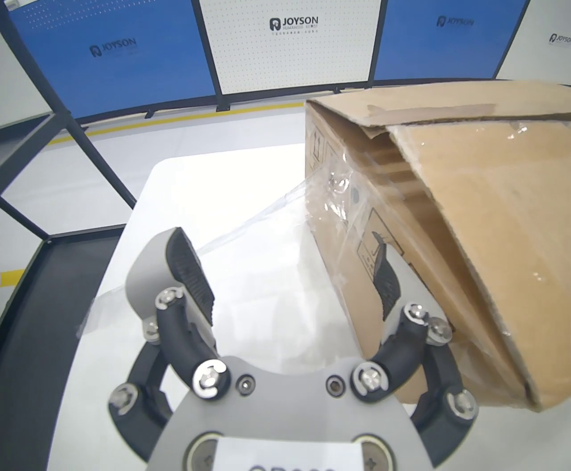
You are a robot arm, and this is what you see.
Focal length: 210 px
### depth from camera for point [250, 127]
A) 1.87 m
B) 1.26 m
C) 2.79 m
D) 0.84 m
A

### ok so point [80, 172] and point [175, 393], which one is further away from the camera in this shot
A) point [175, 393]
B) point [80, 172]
B

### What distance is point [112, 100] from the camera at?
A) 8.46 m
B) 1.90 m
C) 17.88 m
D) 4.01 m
B

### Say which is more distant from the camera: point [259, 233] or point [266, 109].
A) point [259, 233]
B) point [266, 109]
B

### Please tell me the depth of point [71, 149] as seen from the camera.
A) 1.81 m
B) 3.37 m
A

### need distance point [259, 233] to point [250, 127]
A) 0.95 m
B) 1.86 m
B

